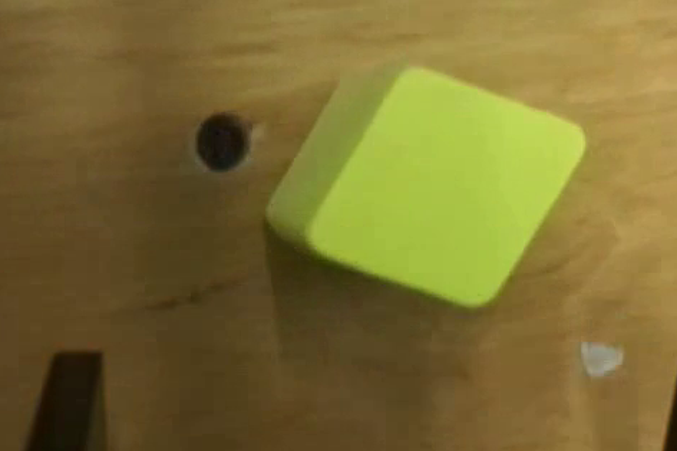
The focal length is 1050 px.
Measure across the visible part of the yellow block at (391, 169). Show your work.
Real size ≈ 3.8 cm
Edges: (305, 137), (540, 225)
Apparent size = √((540 - 305)² + (225 - 137)²) = 251 px
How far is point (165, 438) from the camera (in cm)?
17.4
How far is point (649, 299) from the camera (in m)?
0.176
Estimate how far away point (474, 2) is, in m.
0.168
